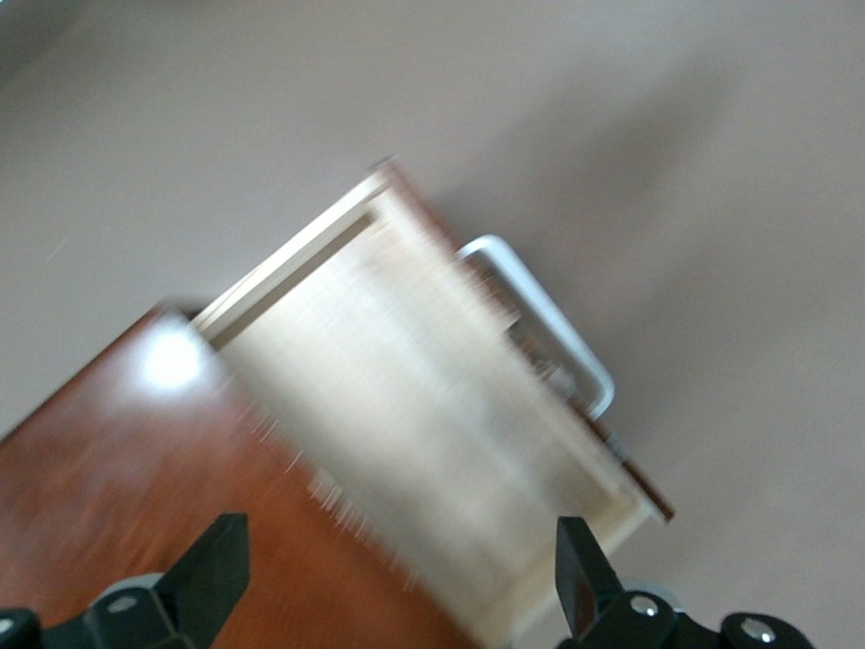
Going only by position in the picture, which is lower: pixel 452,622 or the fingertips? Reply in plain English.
In the picture, pixel 452,622 appears lower than the fingertips.
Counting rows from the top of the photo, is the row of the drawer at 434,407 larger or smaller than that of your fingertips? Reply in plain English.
The row number is smaller for the drawer at 434,407.
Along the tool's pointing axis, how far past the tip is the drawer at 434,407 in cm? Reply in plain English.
Approximately 25.1 cm.
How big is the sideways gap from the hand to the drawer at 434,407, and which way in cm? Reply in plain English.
For the drawer at 434,407: 0.8 cm right.
